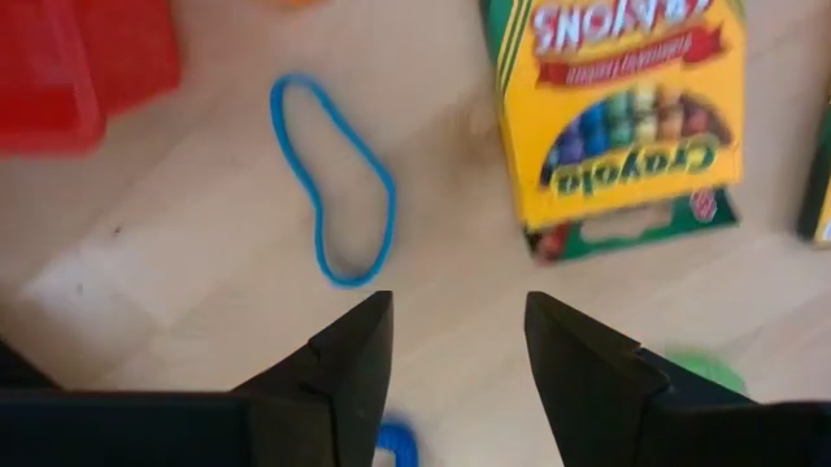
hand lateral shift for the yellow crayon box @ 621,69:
Right 0.051 m.
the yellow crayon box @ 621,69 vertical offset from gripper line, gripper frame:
Up 0.060 m.
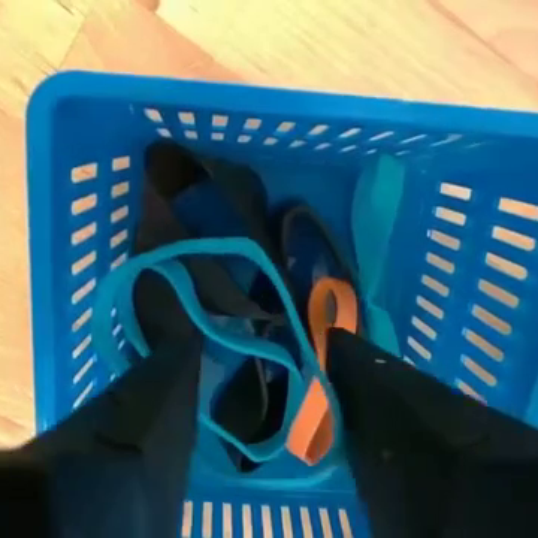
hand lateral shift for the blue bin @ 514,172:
Right 0.058 m.
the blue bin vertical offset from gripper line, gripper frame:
Up 0.037 m.
